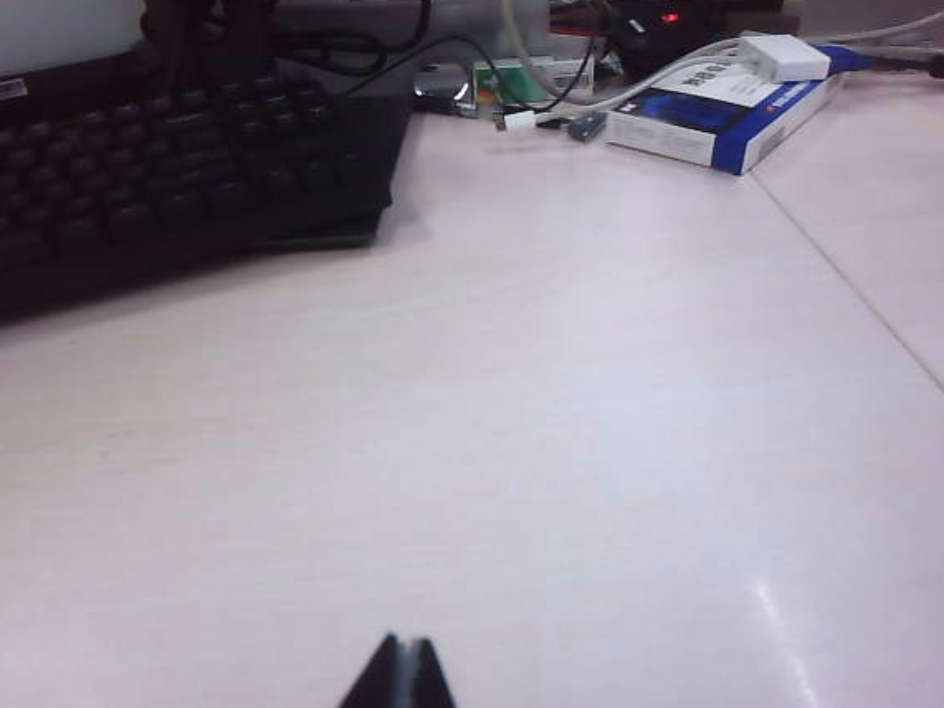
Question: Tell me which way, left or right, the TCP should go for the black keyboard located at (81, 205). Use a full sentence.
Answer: Aligning the TCP with the black keyboard located at (81, 205) requires a shift to the left.

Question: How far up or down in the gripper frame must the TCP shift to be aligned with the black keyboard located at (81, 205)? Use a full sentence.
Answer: For the arm to point straight at the black keyboard located at (81, 205), its up/down shift in the gripper's own frame is 3.9 cm down.

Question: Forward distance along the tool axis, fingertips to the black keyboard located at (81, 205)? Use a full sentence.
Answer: In the gripper's forward direction, the gap from the tips to the black keyboard located at (81, 205) measures 29.3 cm.

